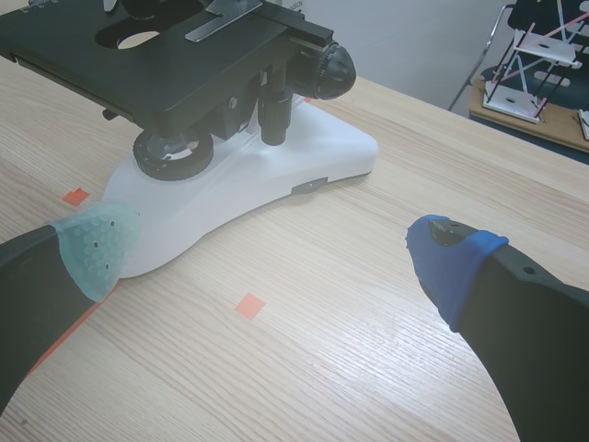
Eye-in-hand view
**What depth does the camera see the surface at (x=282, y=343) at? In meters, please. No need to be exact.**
0.29

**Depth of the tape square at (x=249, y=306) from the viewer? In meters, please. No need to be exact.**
0.31

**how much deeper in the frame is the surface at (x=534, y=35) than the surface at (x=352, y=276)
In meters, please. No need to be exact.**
0.59

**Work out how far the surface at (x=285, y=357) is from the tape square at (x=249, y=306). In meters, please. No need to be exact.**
0.05

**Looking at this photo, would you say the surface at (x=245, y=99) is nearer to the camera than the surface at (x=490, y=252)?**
No

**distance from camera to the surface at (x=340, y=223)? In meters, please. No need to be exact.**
0.37

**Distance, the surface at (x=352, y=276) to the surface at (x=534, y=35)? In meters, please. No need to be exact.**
0.97

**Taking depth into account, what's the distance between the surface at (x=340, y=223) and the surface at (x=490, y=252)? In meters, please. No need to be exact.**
0.28

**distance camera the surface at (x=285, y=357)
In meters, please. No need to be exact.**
0.28

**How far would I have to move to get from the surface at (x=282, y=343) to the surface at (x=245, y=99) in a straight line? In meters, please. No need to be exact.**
0.20

